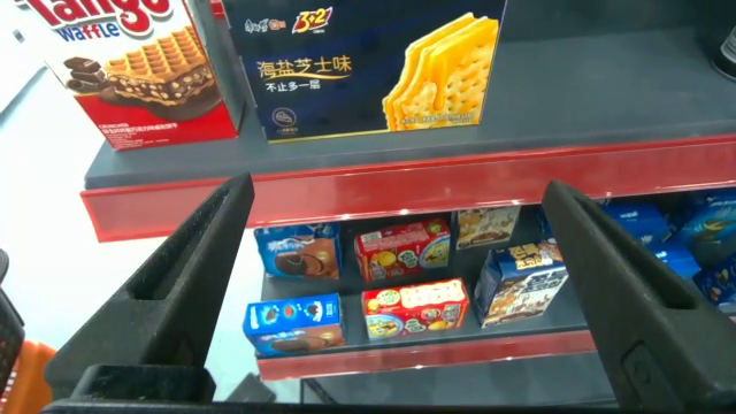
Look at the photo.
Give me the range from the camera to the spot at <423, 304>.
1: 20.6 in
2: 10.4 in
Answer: 1
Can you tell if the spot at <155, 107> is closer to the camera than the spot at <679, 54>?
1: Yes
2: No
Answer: 1
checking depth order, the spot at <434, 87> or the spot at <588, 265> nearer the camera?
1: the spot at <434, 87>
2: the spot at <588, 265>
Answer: 2
